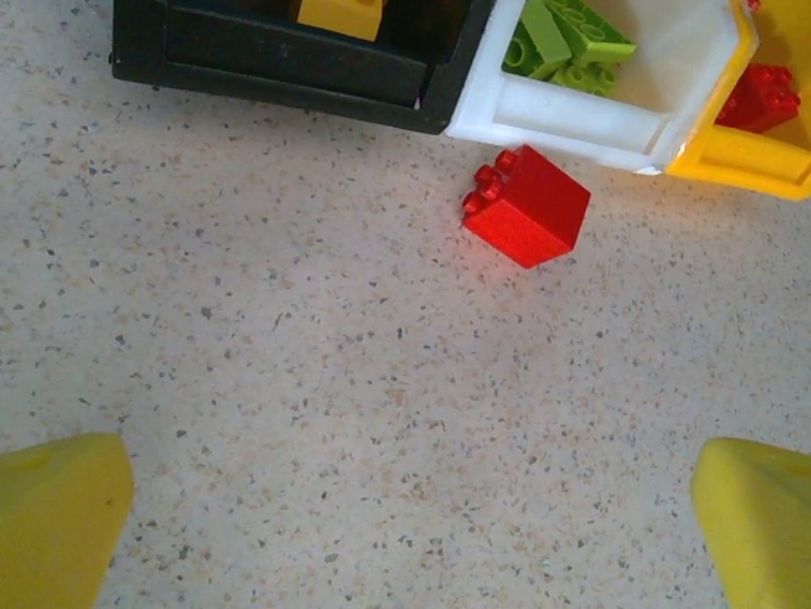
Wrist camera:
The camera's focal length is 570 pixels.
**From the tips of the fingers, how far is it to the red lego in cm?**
15.5 centimetres.

